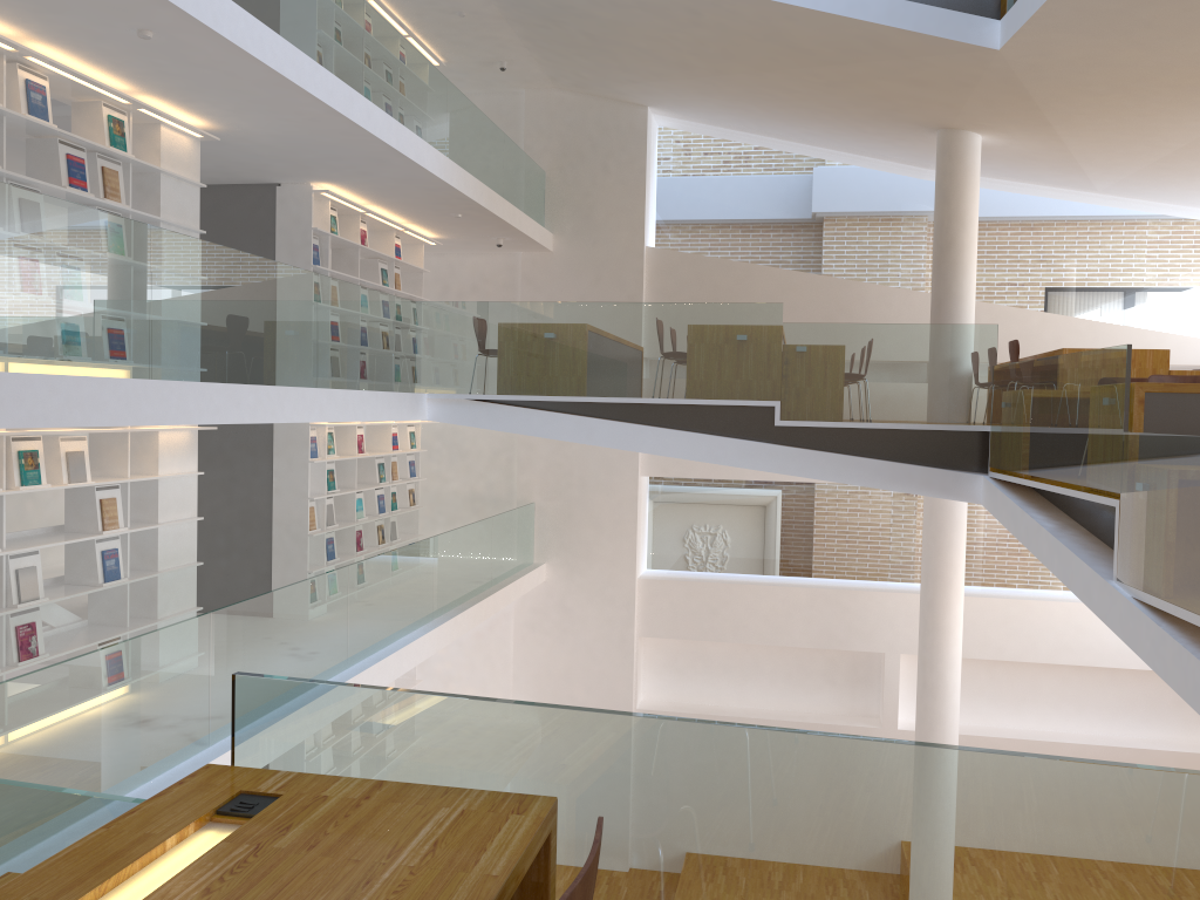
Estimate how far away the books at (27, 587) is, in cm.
589.6
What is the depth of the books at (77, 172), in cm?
619.1
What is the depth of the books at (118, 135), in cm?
653.8
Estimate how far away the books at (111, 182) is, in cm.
650.1
